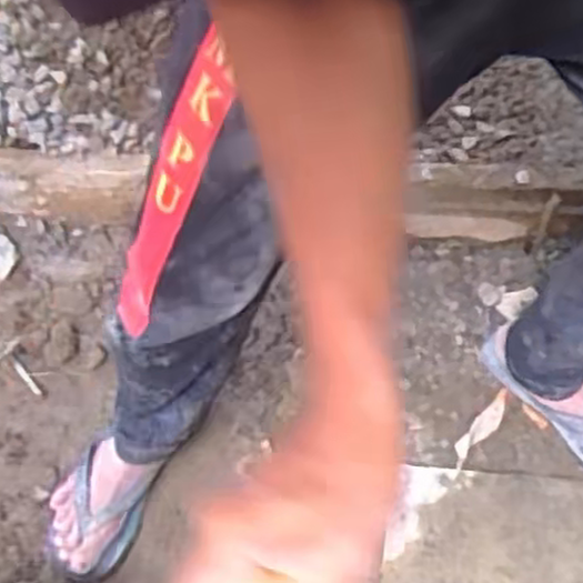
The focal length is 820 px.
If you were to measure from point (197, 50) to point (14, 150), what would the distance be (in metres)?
0.822

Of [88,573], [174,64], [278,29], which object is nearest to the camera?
[278,29]

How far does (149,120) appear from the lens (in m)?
1.277

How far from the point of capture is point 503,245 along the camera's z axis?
123.8 centimetres

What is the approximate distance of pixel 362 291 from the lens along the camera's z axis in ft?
1.280

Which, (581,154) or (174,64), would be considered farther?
(581,154)

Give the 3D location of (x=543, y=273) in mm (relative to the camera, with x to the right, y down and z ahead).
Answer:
(367, -24, 1225)

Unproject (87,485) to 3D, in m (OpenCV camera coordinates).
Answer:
(-0.264, 0.251, 1.037)

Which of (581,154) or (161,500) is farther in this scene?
(581,154)

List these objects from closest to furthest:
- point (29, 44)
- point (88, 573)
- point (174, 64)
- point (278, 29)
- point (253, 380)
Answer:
1. point (278, 29)
2. point (174, 64)
3. point (88, 573)
4. point (253, 380)
5. point (29, 44)

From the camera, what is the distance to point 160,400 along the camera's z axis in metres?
0.943

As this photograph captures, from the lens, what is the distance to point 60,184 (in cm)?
126.6

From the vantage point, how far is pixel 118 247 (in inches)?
51.17

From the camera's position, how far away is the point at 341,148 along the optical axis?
40.0 centimetres

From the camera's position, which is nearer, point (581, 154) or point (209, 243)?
point (209, 243)

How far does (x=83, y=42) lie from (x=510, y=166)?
27.37 inches

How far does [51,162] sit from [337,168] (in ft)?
3.180

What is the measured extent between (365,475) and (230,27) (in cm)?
22.5

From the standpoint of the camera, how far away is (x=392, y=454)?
14.57 inches

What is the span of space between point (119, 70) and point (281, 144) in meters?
0.982

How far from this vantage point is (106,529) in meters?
1.025

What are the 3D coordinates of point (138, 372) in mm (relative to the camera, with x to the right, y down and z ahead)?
(-159, 84, 837)

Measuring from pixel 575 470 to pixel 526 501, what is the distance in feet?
0.248
